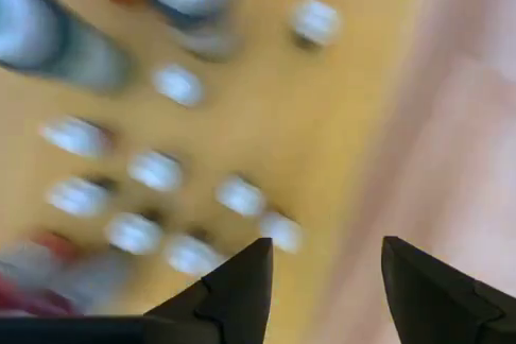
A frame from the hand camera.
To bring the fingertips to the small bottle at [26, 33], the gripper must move 10 cm to the left, 7 cm up and 3 cm forward.
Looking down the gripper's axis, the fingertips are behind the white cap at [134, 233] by 7 cm.
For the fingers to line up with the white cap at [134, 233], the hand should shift 10 cm to the left.
